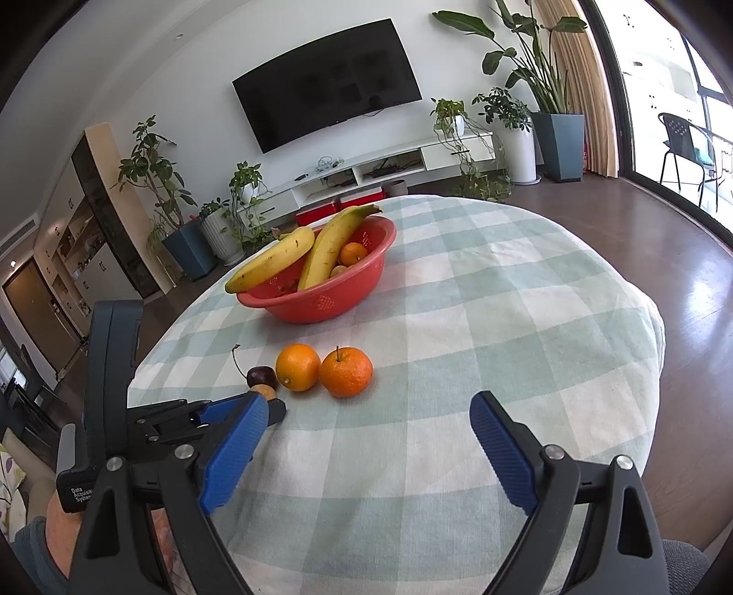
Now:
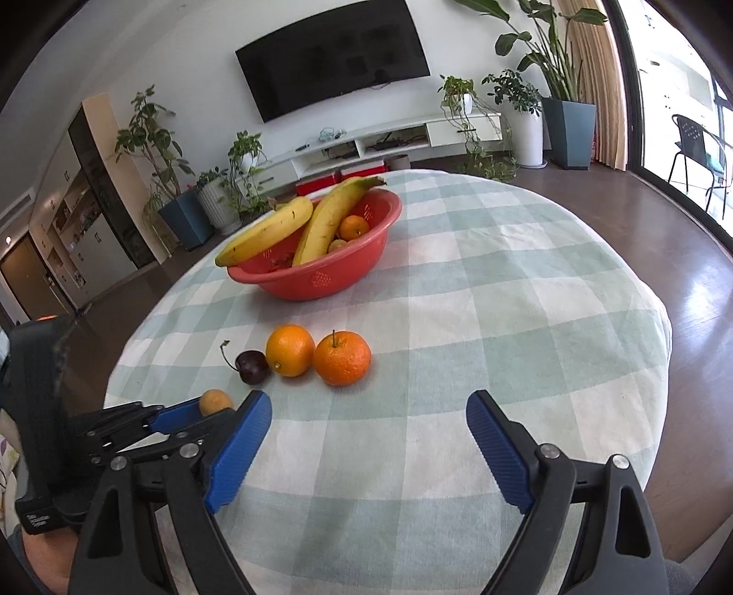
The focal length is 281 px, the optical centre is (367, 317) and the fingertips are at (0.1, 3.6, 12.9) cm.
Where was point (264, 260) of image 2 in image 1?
[270, 287]
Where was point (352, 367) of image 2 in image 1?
[355, 379]
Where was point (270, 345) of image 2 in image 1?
[279, 363]
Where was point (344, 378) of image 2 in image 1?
[348, 389]
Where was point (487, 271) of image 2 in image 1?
[478, 287]
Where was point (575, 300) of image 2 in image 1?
[562, 306]
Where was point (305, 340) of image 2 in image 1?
[312, 357]
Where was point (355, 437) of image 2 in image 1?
[360, 443]
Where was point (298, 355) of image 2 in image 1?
[306, 371]
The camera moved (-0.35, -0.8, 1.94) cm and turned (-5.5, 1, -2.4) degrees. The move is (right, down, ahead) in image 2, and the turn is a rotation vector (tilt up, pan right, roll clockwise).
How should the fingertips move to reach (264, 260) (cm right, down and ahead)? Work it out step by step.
Match in image 1: (270, 287)
Lens distortion: small
Without the rotation = (270, 287) rotated by (5.5, -1, 2.4) degrees = (265, 255)
Disparity in y = 255 - 260 = -5 px, too small to triangulate
Depth: about 31.1 cm
Right of the camera: about -12.2 cm
Down from the camera: about -6.8 cm
Offset = (right, down, depth) - fingertips = (-12.2, -6.8, 31.1) - (0.1, 3.6, 12.9) = (-12.3, -10.4, 18.2) cm
Is that point where the fingertips would close? no
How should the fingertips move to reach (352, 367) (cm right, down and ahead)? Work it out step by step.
Match in image 1: (355, 379)
Lens distortion: small
Without the rotation = (355, 379) rotated by (5.5, -1, 2.4) degrees = (348, 351)
Disparity in y = 351 - 367 = -16 px
Pixels from centre = 351 - 317 = 34 px
Depth = (focal length * move down - pixels from centre * move ahead) / disparity = (281 * (-0.8) - 34 * 1.94) / (-16) = (-224.8 - 65.96) / (-16) = -290.76 / (-16) = 18.2 cm
Right of the camera = (x - centre x) * depth / focal length = (352 - 367) * 18.2 / 281 = -1.0 cm
Down from the camera = (y - centre y) * depth / focal length = (367 - 317) * 18.2 / 281 = 3.2 cm
Offset = (right, down, depth) - fingertips = (-1.0, 3.2, 18.2) - (0.1, 3.6, 12.9) = (-1.1, -0.4, 5.3) cm
Is that point where the fingertips would close? no
